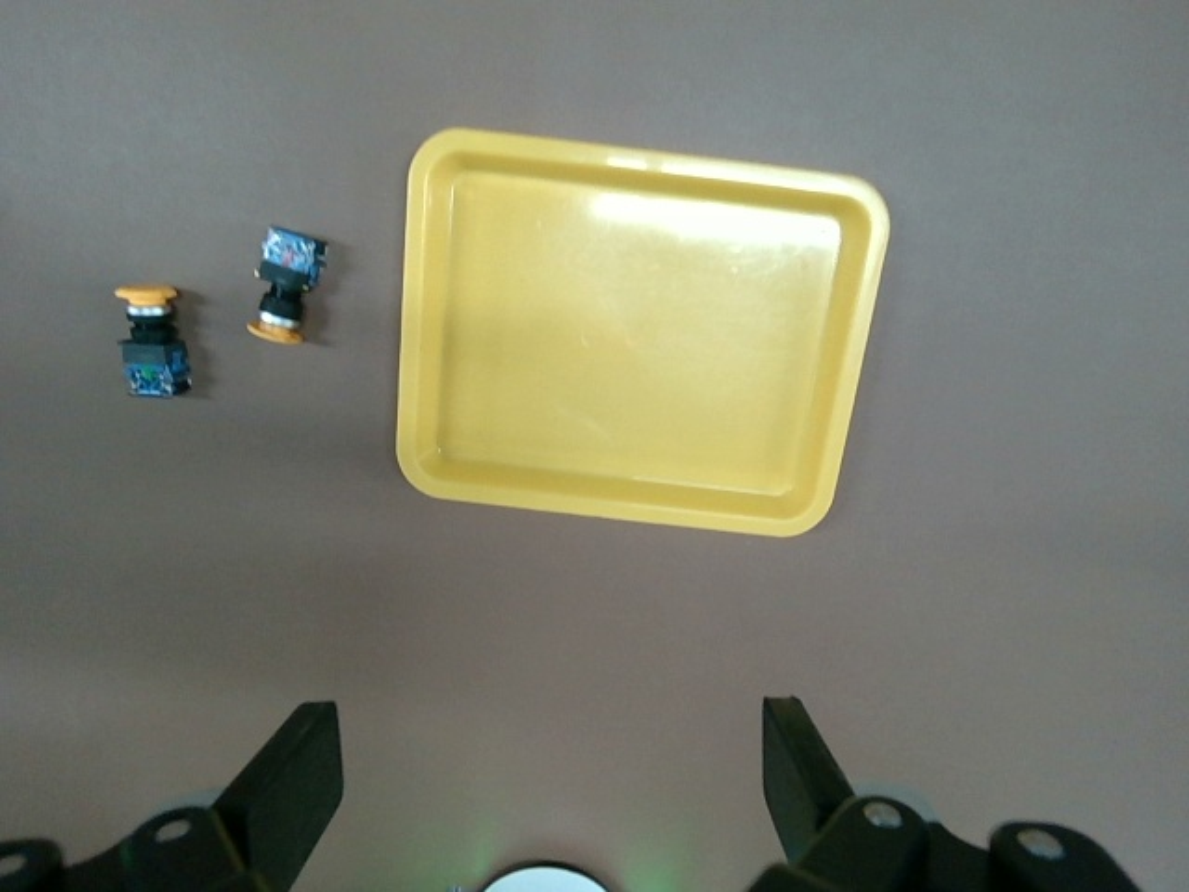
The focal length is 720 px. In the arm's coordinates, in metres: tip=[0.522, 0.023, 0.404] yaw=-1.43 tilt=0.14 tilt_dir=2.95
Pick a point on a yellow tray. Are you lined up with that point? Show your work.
Yellow tray: at (634, 326)
Going straight down, the gripper lands at: (603, 397)
Gap right in the picture ~ 0.024 m
Gap up in the picture ~ 0.054 m
Picture right, in the arm's axes = (cos(yaw), sin(yaw)) = (cos(-1.43), sin(-1.43)) = (0.140, -0.990)
Picture up, in the arm's axes = (-sin(yaw), cos(yaw)) = (0.990, 0.140)
Move = gap right * picture right + gap up * picture up = 0.024 * (0.140, -0.990) + 0.054 * (0.990, 0.140) = (0.057, -0.016) m
Target = tip + move = (0.522, 0.023) + (0.057, -0.016) = (0.579, 0.007) m
Length of the move = sqrt(0.057**2 + (-0.016)**2) = 0.059 m
Lined up (within 0.02 m)? 0.059 >= 0.02, so no
